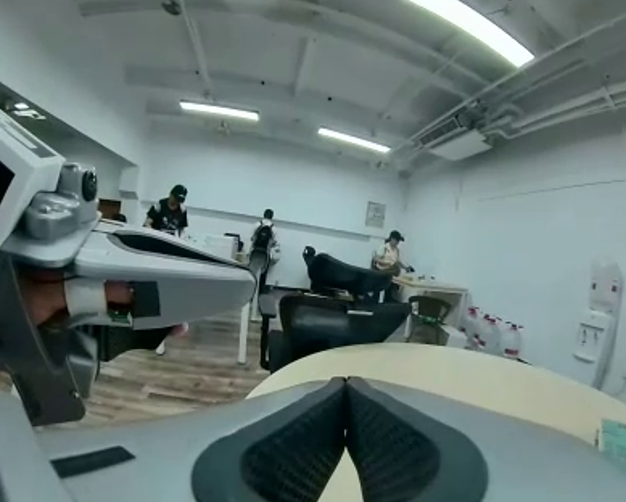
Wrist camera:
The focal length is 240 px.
### Relative to the camera, is point <345, 169> nearer than point <148, 324>?
No

### Depth of point <184, 127> from the viewer? Roughly is fine.
It's 4.4 m away.

### how far point <300, 87> from point <470, 121>
Roughly is fine.
Around 2.5 m, point to point.

### What is the depth value of point <300, 87>? Roughly is fine.
Somewhere near 3.3 m.

### Estimate depth: point <470, 121>. Roughly is fine.
Point <470, 121> sits about 2.6 m away.

### Point <324, 181> is less than 2 m from camera, true?
No

### Camera-to-point <325, 174> range? Roughly is fine.
About 5.0 m.

### Distance of point <148, 324> relative to point <345, 169>? Roughly is fine.
My estimate is 5.3 m.

